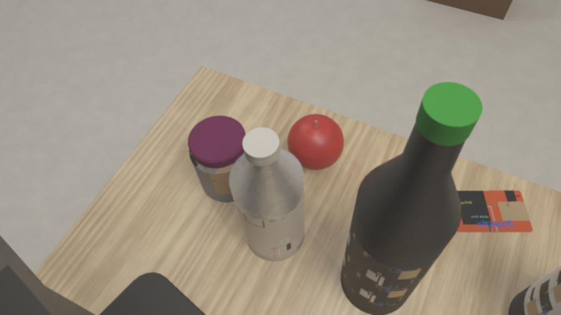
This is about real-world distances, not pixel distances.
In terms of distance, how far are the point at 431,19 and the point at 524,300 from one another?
185.2 cm

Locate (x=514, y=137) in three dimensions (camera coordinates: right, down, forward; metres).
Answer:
(0.888, -0.075, 1.650)

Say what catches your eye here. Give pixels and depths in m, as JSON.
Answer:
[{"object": "jar", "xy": [216, 154], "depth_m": 0.464}, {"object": "bottle", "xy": [269, 196], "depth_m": 0.377}, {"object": "card", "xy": [493, 212], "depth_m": 0.512}]

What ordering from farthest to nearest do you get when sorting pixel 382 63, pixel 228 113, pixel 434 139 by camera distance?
pixel 382 63 > pixel 228 113 > pixel 434 139

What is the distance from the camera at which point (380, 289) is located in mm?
382

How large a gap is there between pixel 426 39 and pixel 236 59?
0.860 m

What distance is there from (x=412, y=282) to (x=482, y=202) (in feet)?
0.686

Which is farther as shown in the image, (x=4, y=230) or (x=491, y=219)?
(x=4, y=230)

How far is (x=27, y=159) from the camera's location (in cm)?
171.1

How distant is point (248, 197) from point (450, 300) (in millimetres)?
252

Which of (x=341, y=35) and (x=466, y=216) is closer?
(x=466, y=216)

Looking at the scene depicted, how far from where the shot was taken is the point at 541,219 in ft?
1.658

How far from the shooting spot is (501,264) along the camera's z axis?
0.480 meters

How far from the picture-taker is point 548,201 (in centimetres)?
51.7

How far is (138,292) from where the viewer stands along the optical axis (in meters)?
0.473

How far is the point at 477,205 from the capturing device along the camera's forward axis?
518mm

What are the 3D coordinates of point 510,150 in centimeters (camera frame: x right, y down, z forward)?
(85.9, -2.7, 162.1)

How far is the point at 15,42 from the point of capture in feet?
6.848
